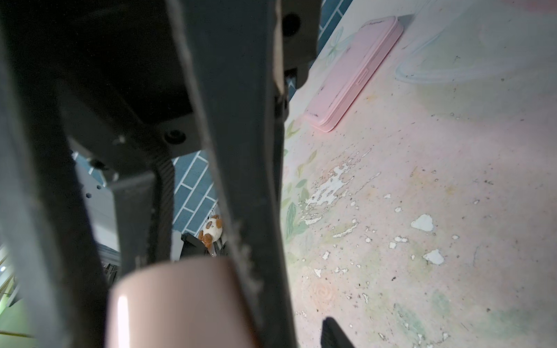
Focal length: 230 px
Quick one: how much further out is the spot at (x=435, y=184) than the spot at (x=455, y=257)? (in metres)
~0.047 m
Depth of the spot at (x=384, y=138) from the viewer? (in metres)
~0.353 m
which is deeper the spot at (x=465, y=62) or the spot at (x=333, y=159)
the spot at (x=333, y=159)
